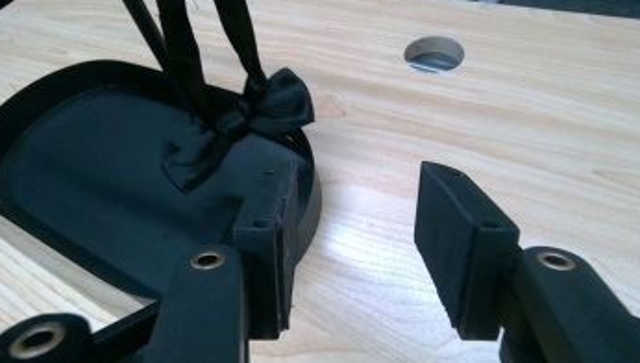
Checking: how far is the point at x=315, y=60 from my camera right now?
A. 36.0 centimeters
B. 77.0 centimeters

A. 36.0 centimeters

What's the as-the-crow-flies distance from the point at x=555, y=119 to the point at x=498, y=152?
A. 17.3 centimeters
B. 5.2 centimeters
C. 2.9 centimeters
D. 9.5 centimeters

B. 5.2 centimeters

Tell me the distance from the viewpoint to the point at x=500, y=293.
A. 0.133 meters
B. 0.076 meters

B. 0.076 meters

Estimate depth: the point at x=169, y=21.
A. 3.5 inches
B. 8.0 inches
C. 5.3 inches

B. 8.0 inches

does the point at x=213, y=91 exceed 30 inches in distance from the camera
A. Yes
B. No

B. No

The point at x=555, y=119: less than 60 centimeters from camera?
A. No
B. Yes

B. Yes

